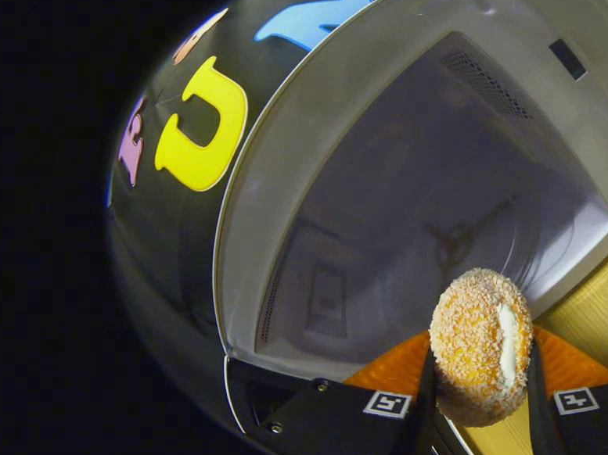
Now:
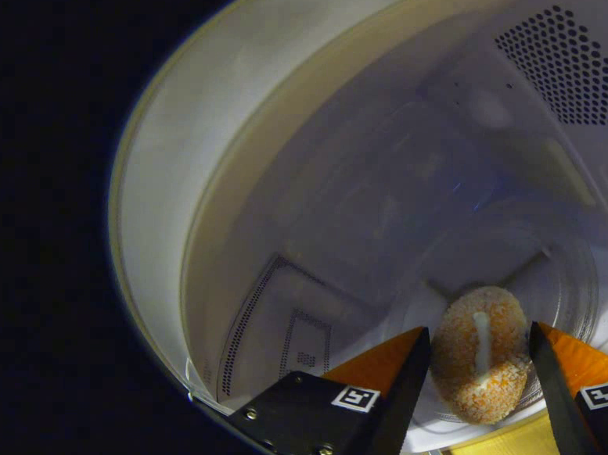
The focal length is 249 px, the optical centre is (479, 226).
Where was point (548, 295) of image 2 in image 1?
[508, 234]
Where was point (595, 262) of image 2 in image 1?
[544, 209]
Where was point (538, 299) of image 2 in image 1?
[501, 237]
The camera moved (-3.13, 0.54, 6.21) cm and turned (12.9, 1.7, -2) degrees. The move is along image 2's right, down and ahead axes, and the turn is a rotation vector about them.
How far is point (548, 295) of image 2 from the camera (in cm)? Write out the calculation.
In image 1: (508, 234)
Lens distortion: too large to triangulate
Depth by eye ≈ 17.3 cm
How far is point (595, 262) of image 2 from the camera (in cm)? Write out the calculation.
In image 1: (544, 209)
Lens distortion: too large to triangulate
Depth by eye ≈ 16.7 cm
